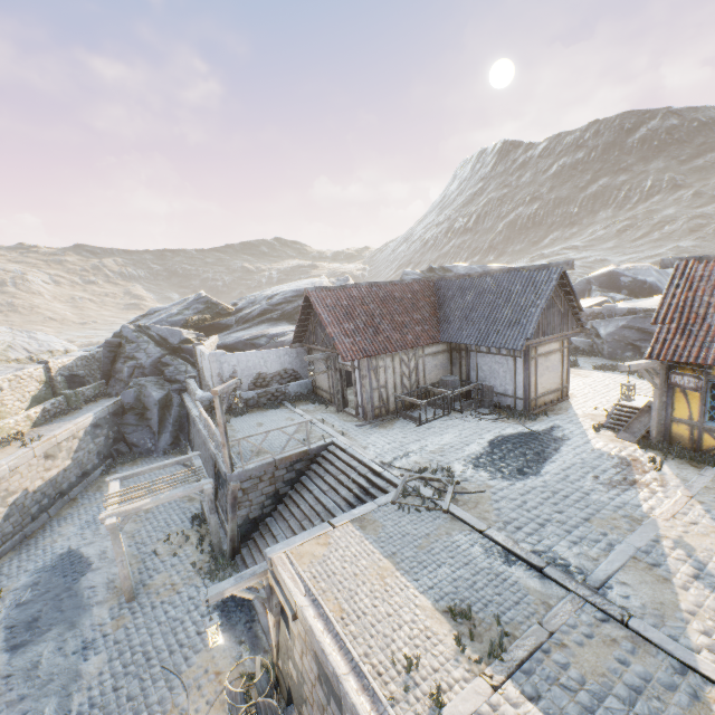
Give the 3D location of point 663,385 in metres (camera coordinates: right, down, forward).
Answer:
(9.42, 0.88, 11.02)

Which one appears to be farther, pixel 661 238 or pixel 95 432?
pixel 661 238

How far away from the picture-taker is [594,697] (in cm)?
495

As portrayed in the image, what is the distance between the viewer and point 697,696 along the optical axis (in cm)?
486

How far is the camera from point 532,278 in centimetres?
1501

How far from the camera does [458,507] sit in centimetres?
923

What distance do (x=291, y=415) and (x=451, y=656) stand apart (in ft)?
42.7

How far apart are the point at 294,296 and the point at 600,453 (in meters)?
28.1

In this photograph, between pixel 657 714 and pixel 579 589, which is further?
pixel 579 589

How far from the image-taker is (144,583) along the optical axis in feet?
39.7

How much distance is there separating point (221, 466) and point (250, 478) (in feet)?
3.86

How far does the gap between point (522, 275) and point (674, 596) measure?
39.7 feet

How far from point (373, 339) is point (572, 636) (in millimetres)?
11718

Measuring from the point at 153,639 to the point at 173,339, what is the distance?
66.5ft

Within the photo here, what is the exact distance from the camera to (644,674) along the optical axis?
5.18 m

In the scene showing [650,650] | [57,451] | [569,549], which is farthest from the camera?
[57,451]

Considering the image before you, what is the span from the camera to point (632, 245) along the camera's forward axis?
2362 inches

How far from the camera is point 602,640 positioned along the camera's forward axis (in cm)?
570

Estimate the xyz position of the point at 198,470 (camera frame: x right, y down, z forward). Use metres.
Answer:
(-5.89, 4.19, 13.22)

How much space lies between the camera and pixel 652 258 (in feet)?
163

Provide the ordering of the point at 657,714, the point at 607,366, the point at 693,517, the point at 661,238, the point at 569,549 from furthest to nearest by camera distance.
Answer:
the point at 661,238
the point at 607,366
the point at 693,517
the point at 569,549
the point at 657,714

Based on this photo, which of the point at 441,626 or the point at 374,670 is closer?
the point at 374,670

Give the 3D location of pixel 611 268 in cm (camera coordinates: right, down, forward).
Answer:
(2269, -793, 3192)
